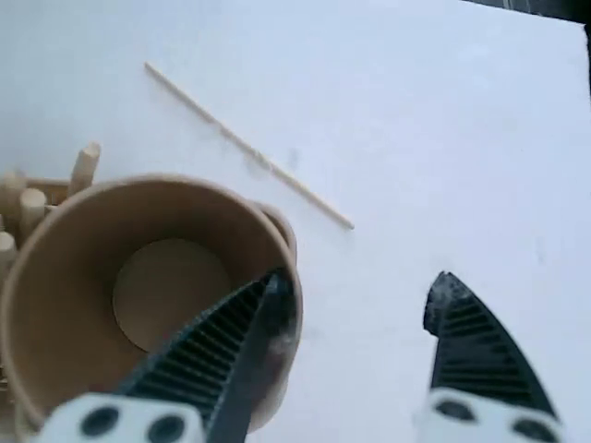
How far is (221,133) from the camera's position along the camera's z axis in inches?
12.45

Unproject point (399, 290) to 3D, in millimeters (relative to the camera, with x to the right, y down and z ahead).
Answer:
(75, 55, 335)

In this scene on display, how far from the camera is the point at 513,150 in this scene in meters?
0.39

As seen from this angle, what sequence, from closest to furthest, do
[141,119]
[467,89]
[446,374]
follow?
1. [446,374]
2. [141,119]
3. [467,89]

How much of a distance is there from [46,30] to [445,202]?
333mm

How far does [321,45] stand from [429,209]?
0.17 m

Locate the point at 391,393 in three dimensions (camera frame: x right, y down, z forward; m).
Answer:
(0.066, 0.130, 0.317)

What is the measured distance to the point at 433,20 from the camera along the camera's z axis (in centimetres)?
39.0

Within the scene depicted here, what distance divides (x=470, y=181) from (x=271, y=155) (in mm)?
181

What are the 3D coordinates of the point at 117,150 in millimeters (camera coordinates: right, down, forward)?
(-132, -50, 293)

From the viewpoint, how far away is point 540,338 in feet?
1.19

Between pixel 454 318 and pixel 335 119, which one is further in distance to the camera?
pixel 335 119

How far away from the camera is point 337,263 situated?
324mm

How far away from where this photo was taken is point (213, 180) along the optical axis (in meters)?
0.31

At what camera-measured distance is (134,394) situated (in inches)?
3.16

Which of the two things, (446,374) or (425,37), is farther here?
(425,37)

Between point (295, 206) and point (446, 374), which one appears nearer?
point (446, 374)

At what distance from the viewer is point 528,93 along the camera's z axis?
0.41m

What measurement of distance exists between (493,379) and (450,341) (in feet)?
0.05

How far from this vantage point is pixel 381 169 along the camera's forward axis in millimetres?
350

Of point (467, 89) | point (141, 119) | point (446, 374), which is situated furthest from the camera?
point (467, 89)

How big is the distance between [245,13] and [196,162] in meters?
0.13

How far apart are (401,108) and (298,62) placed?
0.319 feet
